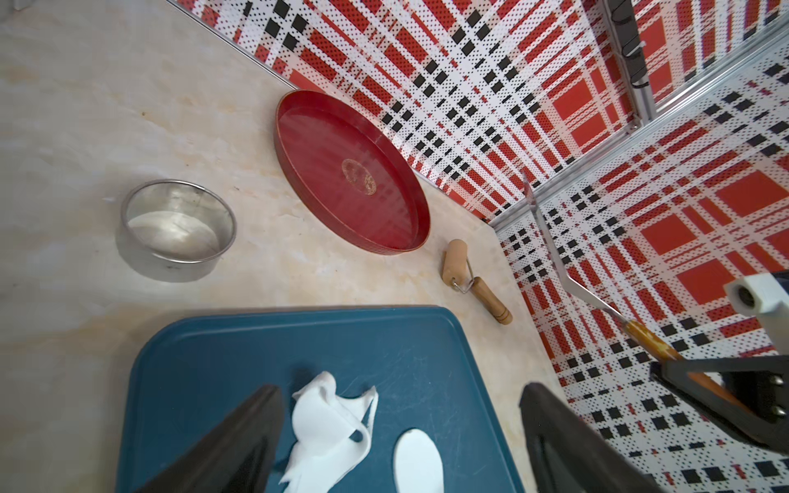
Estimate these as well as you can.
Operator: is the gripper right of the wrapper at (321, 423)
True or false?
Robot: True
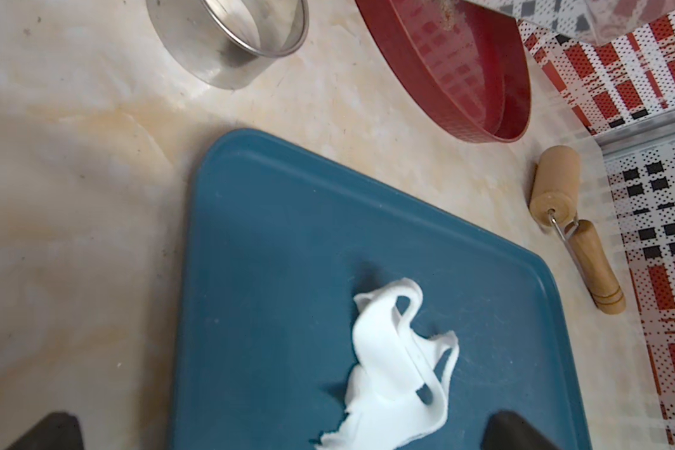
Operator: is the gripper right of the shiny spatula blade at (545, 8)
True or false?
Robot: False
